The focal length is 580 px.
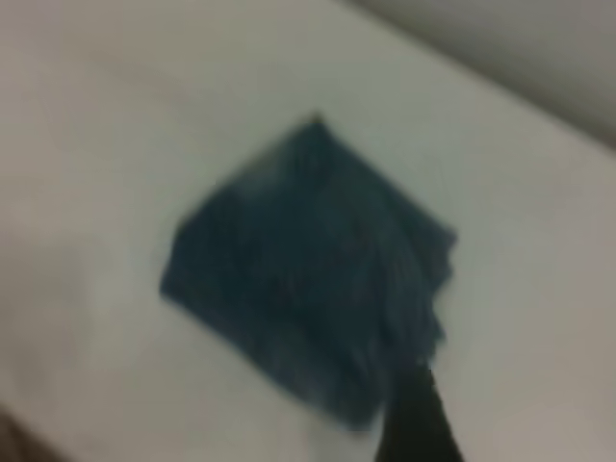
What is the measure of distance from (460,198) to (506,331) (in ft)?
0.47

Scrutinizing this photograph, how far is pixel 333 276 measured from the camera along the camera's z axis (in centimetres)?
58.9

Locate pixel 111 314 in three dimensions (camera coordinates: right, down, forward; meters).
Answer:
(-0.186, 0.076, 0.573)

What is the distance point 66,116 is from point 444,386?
62.2 cm

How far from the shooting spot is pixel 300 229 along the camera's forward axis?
60.3 centimetres

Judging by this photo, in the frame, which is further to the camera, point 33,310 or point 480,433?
point 33,310

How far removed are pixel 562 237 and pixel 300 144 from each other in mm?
289

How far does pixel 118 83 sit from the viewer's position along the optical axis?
655 mm

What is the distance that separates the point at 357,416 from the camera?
21.55 inches

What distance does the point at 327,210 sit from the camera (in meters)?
0.61

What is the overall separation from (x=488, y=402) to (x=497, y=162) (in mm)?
572

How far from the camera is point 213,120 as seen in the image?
64.2cm

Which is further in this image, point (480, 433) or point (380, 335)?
point (380, 335)

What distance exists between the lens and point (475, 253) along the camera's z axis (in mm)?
602

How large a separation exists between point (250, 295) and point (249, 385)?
0.09 metres

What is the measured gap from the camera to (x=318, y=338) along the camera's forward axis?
0.57 meters

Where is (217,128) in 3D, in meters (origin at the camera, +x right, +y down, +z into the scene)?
(-0.093, -0.118, 0.639)

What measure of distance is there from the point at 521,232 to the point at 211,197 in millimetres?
324

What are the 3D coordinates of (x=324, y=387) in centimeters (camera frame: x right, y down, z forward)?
(2.1, 14.3, 55.3)

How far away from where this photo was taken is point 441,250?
1.975ft
